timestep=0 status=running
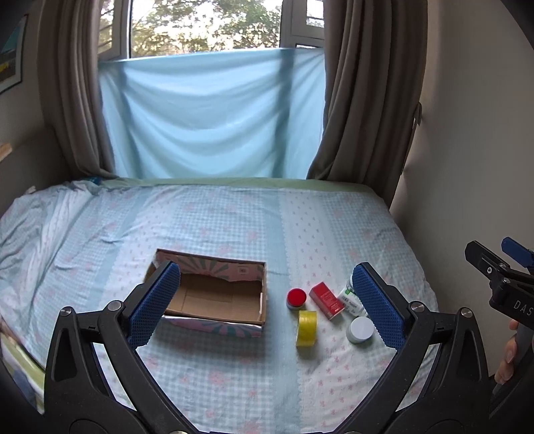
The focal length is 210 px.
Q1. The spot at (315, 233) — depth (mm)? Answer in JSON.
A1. {"result_mm": 723}

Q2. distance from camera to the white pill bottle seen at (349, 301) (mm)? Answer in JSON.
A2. {"result_mm": 484}

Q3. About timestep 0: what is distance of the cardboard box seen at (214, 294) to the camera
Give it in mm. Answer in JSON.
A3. {"result_mm": 527}

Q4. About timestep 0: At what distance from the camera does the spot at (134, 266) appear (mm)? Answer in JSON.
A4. {"result_mm": 561}

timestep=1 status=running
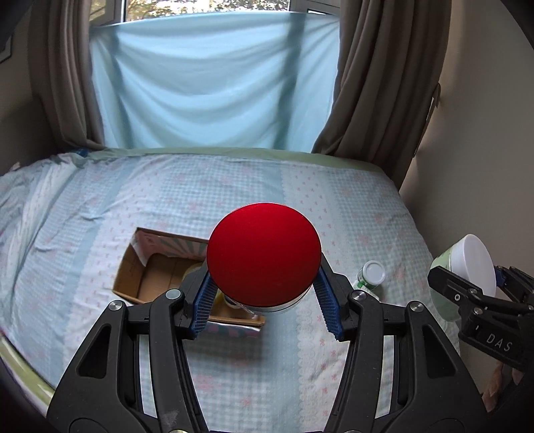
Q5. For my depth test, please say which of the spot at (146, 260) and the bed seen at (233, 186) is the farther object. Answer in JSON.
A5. {"result": "bed seen at (233, 186)"}

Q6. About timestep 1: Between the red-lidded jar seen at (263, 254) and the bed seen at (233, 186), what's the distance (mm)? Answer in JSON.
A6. {"result_mm": 601}

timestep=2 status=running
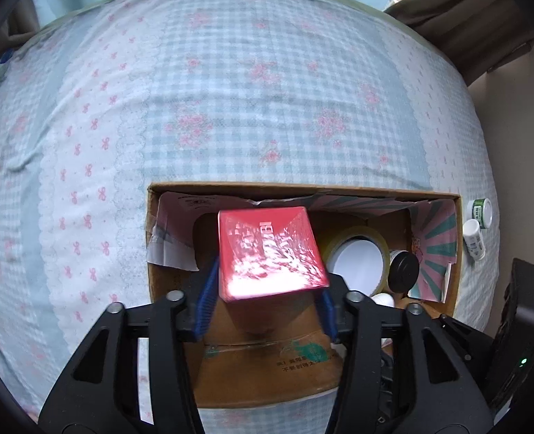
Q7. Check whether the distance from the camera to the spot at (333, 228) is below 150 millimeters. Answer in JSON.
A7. {"result": false}

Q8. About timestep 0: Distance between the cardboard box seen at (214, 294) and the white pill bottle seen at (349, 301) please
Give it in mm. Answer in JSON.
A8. {"result_mm": 374}

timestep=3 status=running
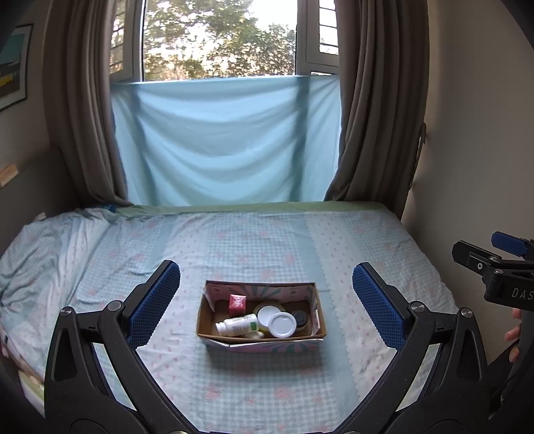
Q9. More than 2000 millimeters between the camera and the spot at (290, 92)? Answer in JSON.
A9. {"result": false}

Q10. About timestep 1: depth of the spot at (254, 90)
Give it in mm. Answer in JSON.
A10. {"result_mm": 861}

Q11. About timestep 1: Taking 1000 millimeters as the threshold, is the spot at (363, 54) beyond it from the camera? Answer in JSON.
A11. {"result": false}

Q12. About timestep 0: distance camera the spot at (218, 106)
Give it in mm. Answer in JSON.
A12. {"result_mm": 947}

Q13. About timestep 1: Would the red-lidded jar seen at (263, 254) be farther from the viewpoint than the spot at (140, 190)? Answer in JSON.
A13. {"result": false}

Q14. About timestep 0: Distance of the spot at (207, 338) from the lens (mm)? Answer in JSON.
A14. {"result_mm": 427}

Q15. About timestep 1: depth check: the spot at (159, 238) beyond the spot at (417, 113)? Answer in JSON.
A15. {"result": false}

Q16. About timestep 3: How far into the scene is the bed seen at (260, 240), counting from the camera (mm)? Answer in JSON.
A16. {"result_mm": 809}

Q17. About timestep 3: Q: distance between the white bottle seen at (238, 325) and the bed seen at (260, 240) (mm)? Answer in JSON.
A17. {"result_mm": 403}

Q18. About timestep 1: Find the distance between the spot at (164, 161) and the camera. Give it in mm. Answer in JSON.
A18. {"result_mm": 740}

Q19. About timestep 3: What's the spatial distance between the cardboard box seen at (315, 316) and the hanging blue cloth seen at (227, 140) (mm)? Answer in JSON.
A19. {"result_mm": 912}

